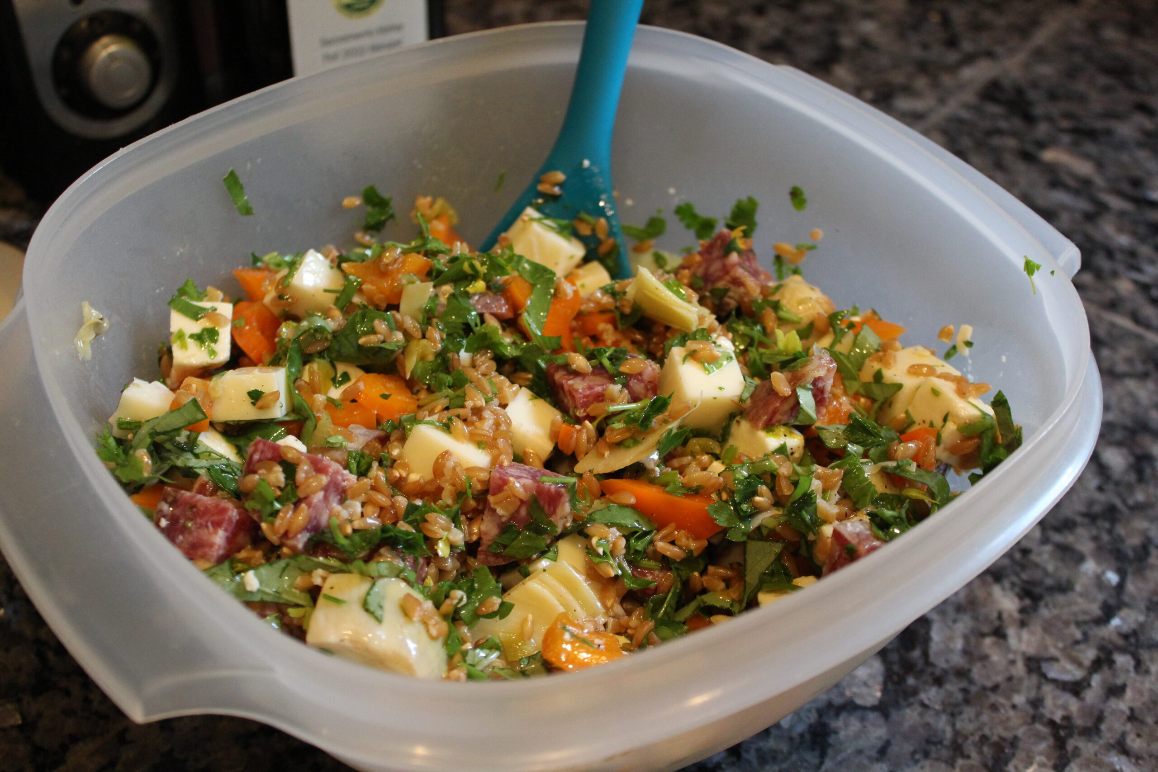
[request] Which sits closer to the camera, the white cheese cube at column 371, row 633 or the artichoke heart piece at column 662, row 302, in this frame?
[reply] white cheese cube
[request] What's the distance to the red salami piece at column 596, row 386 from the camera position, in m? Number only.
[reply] 0.339
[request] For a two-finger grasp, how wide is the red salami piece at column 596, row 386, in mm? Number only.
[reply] 14
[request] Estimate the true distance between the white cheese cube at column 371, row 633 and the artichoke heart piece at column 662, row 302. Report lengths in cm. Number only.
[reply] 13.2
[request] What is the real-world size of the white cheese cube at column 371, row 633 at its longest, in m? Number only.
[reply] 0.031
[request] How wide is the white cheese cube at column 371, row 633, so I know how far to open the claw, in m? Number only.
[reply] 0.020
